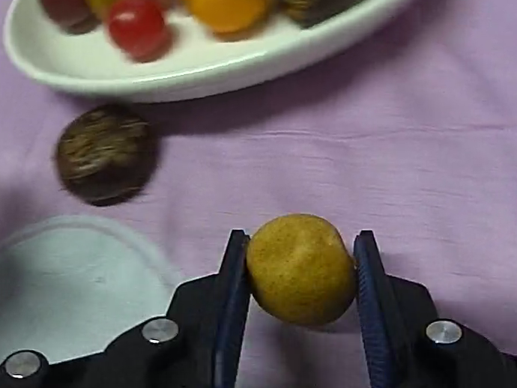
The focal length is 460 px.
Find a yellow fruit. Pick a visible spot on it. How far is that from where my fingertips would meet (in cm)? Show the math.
Where the fingertips would meet: pixel (307, 255), depth ~ 12.9 cm
Yellow fruit: pixel (298, 261), depth ~ 10.3 cm
Ahead = object depth - fingertip depth = 10.3 - 12.9 = -2.6 cm
Right of the fingertips ~ -0.2 cm
Down from the fingertips ~ -0.6 cm
Straight-line distance = sqrt(ahead**2 + right**2 + down**2) = sqrt((-2.6)**2 + (-0.2)**2 + (-0.6)**2) = 2.7 cm
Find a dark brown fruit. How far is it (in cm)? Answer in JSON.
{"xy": [106, 153], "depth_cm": 15.8}
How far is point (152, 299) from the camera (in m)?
0.140
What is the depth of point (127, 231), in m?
0.158
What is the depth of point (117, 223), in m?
0.160
